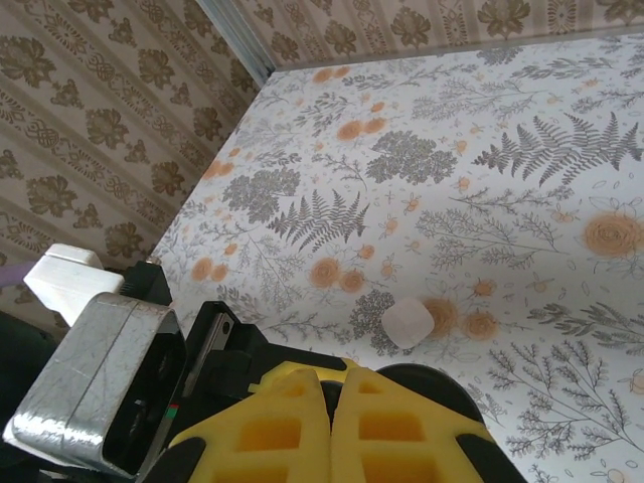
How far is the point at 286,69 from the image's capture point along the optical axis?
2.713 feet

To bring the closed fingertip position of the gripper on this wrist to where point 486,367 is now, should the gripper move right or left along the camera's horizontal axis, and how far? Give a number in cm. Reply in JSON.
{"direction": "right", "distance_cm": 14.0}

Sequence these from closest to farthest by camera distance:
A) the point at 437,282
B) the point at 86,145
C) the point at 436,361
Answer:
the point at 436,361
the point at 437,282
the point at 86,145

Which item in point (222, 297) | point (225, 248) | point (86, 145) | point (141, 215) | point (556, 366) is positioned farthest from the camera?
point (141, 215)

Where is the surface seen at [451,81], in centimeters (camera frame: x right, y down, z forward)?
(17.8, -22.5, 54.9)

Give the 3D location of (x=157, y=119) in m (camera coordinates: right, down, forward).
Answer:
(-0.308, -0.225, 0.719)

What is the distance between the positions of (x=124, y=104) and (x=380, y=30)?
455 millimetres

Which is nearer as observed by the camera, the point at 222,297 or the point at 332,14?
the point at 222,297

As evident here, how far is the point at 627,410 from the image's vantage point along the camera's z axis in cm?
28.4

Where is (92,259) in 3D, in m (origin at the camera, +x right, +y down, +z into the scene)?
(-0.079, 0.006, 0.131)

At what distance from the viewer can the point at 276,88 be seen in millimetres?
770

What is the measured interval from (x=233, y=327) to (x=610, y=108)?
0.45m

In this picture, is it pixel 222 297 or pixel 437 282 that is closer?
pixel 437 282

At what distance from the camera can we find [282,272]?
20.17 inches

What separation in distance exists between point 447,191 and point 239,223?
0.31 m

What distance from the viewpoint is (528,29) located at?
540 millimetres

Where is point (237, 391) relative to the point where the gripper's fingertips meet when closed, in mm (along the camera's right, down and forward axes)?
(-35, 23, 59)

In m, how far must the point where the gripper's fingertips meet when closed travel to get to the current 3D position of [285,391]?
0.02

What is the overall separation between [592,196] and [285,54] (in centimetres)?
65.7

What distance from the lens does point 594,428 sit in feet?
0.94

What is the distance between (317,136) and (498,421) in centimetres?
46.7

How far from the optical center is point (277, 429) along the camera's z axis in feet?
0.23

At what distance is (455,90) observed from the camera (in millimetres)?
536

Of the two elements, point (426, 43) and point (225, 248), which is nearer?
point (225, 248)

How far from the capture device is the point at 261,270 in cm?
53.3

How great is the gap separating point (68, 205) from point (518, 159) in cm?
66.4

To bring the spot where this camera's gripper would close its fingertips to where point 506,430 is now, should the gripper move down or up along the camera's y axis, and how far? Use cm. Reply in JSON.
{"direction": "down", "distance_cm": 11.6}
